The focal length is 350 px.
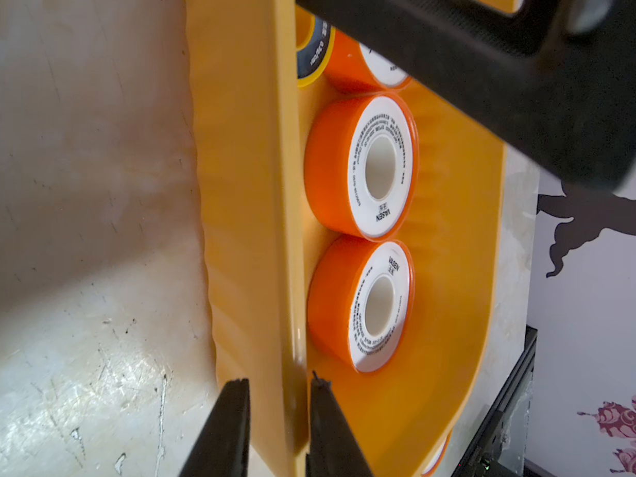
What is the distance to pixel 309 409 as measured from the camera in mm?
93

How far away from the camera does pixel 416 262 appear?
0.231 metres

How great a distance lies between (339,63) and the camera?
0.151 meters

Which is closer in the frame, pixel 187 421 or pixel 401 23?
pixel 401 23

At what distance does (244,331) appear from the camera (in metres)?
0.112

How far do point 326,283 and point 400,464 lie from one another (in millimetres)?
80

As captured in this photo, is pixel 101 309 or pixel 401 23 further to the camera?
pixel 101 309

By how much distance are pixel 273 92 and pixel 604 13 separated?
5.5 cm

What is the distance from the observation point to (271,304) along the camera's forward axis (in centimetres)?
9.3

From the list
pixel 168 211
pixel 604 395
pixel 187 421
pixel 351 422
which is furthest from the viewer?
pixel 604 395

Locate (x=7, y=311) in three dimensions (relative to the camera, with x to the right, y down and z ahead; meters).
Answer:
(-0.089, 0.020, 0.089)

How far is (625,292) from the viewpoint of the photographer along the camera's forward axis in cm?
61.1

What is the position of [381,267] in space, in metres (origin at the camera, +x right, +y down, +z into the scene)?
(0.032, 0.013, 0.193)

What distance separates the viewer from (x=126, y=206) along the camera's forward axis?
10.9cm

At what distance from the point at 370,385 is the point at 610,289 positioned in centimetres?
59.4

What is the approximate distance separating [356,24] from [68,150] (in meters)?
0.087

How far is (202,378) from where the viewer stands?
5.82 inches

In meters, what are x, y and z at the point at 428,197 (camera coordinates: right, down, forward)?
(0.065, -0.024, 0.218)

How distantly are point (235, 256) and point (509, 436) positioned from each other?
2.077 ft

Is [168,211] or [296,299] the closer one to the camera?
[296,299]

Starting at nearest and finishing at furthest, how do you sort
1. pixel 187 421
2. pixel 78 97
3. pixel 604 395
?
pixel 78 97
pixel 187 421
pixel 604 395

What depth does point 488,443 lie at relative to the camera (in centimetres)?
50.5

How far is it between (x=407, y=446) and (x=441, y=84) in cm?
16.0
